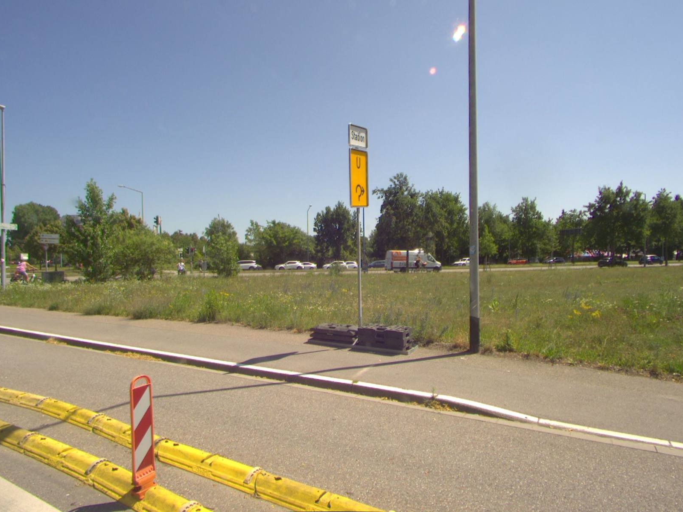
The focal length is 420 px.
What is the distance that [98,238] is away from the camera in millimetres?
23942

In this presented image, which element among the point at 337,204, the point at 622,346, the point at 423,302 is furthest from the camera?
the point at 337,204

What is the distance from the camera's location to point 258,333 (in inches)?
329

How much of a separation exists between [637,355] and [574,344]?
3.23 ft

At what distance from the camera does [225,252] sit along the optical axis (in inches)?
1270

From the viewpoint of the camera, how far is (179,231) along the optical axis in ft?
194

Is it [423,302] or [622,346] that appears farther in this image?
[423,302]

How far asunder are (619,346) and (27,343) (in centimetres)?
1068

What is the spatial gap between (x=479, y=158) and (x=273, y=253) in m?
69.4

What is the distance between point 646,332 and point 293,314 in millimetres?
6780

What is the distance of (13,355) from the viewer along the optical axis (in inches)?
280

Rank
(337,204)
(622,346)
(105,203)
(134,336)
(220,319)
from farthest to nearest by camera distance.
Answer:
(337,204) > (105,203) > (220,319) > (134,336) > (622,346)

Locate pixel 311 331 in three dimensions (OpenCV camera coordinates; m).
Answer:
(-0.52, 1.28, 7.35)

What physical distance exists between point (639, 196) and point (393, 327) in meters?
59.0

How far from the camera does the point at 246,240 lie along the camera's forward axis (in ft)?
232

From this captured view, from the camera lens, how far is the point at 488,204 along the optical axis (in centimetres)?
7918

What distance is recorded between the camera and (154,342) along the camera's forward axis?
7.69 meters

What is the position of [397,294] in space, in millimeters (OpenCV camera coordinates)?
(2436, 1630, 18472)

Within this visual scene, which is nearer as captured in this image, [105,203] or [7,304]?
[7,304]

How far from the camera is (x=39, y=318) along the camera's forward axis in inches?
433

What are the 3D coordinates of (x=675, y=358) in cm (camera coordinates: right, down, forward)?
(452, 133, 574)

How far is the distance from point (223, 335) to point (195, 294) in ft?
24.4

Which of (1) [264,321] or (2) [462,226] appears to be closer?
(1) [264,321]
